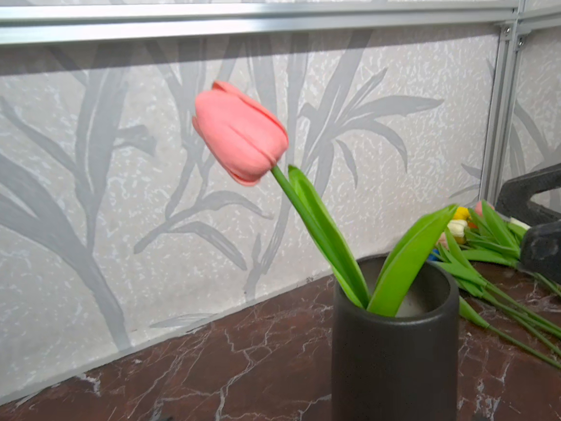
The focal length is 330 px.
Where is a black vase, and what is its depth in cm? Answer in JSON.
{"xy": [393, 402], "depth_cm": 18.6}
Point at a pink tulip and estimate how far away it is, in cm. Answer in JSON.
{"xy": [244, 134], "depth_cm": 15.6}
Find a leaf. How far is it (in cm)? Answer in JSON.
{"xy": [202, 229], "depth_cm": 51.5}
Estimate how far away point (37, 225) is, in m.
0.41
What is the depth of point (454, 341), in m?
0.19
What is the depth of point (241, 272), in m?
0.57
